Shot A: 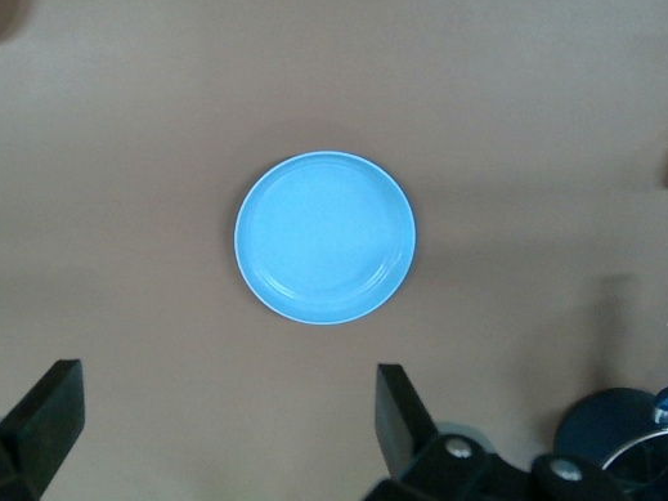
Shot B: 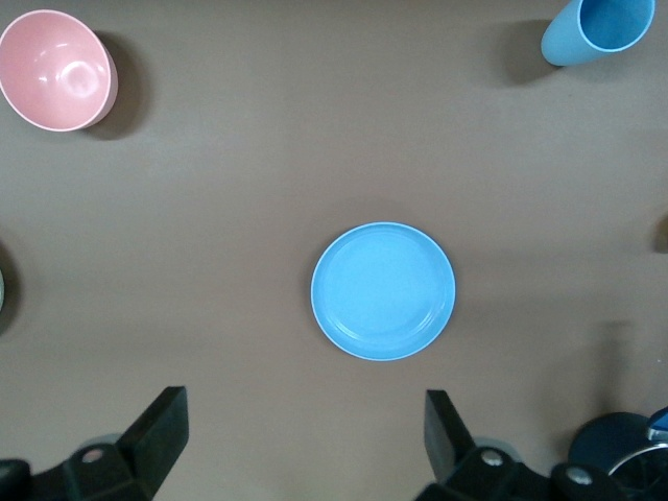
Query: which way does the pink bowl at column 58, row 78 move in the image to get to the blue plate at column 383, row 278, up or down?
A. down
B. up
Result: A
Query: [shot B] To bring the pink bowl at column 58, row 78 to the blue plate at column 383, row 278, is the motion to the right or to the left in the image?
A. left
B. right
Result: B
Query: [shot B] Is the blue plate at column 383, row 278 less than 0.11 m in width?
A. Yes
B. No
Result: B
